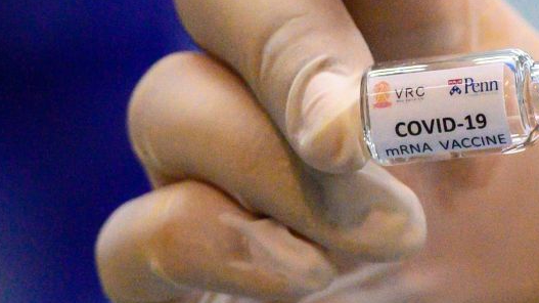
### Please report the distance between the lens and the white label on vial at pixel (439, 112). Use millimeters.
roughly 185 millimeters

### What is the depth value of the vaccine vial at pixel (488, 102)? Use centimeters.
roughly 18.3 centimeters

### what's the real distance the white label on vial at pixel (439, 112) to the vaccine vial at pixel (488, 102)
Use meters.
roughly 0.008 meters

